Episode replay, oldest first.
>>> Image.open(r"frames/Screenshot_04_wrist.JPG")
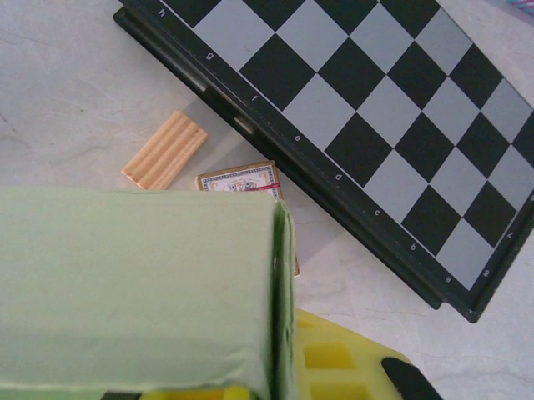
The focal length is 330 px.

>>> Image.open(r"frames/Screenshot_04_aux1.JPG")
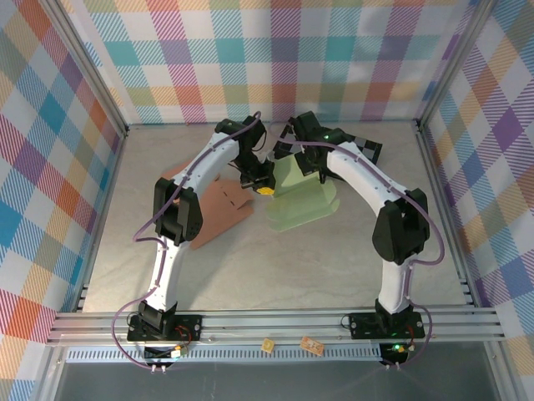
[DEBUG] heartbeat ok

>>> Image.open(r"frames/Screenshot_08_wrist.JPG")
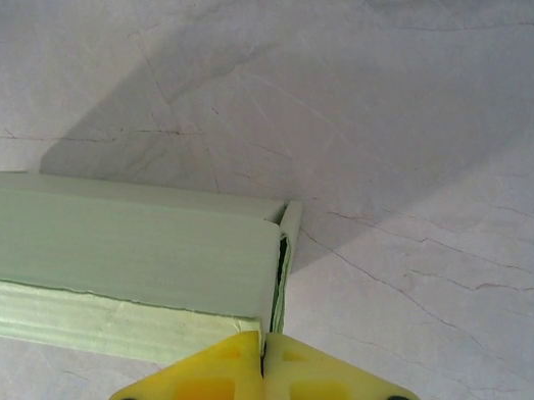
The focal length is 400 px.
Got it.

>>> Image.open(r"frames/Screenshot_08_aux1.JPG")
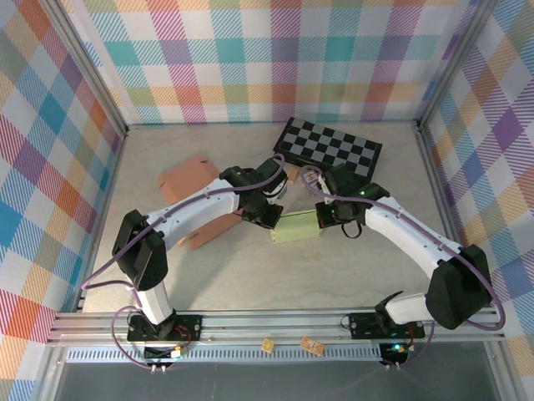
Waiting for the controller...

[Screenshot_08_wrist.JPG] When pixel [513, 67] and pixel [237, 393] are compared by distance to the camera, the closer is pixel [237, 393].
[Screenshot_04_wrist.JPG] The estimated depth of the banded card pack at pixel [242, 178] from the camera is 23.7 centimetres.
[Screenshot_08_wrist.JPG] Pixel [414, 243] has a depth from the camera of 20.2 centimetres.
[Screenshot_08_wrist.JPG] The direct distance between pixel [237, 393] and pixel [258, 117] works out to 16.0 centimetres.
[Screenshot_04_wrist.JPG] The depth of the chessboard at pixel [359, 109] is 23.8 centimetres.
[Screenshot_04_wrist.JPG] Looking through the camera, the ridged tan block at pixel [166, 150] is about 23.0 centimetres away.
